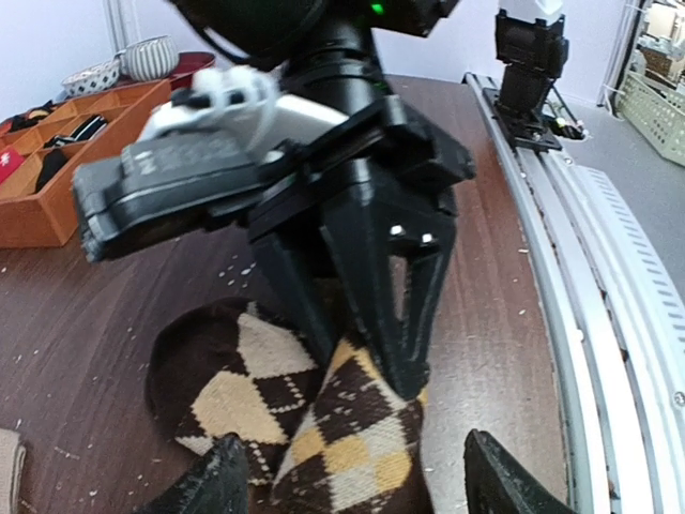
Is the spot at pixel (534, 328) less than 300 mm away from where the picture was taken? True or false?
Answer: True.
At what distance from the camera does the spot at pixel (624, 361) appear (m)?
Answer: 0.170 m.
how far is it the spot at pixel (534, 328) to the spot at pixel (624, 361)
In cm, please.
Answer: Looks like 6.5 cm.
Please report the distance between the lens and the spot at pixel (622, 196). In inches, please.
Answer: It's about 11.7 in away.
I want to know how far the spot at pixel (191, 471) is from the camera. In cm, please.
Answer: Roughly 6.9 cm.
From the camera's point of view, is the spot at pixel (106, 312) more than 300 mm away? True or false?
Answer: False.
